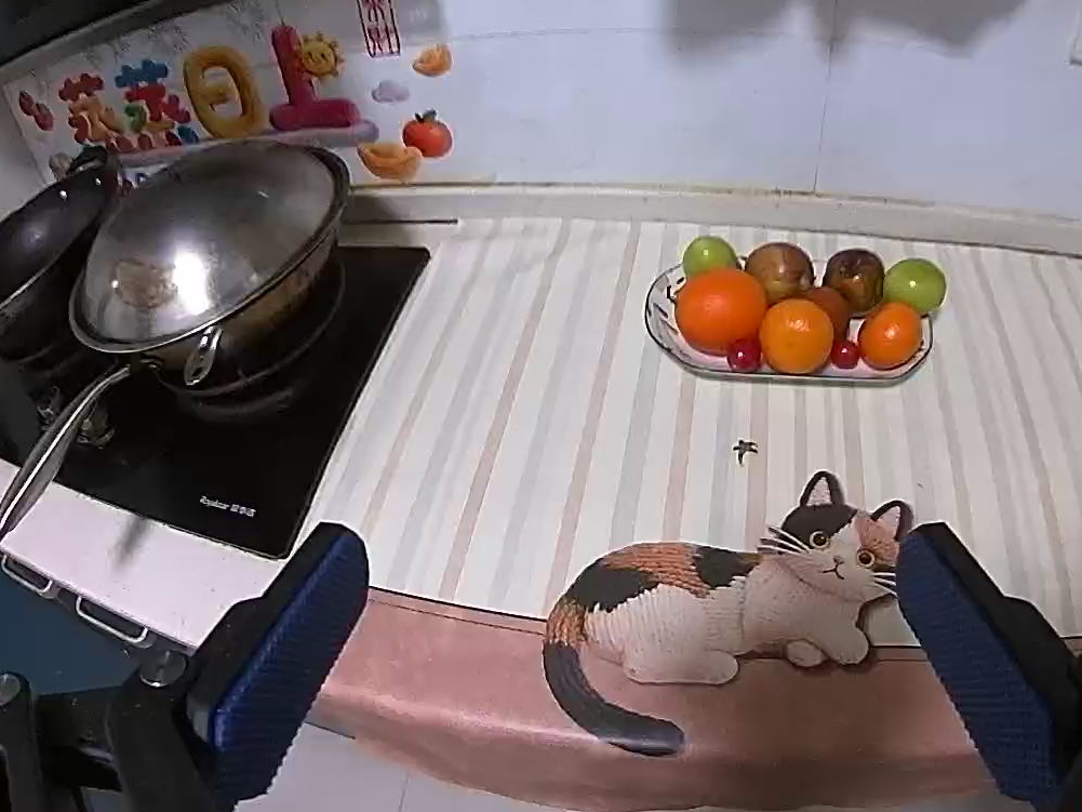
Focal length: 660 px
### Reading the image from its right edge, does the orange @ (722, 307) come later than the green plum-like fruit @ (914, 282)?
Yes.

### Knock the green plum-like fruit @ (914, 282) into the orange @ (722, 307): which way does the orange @ (722, 307) go on camera, left or right?
Left.

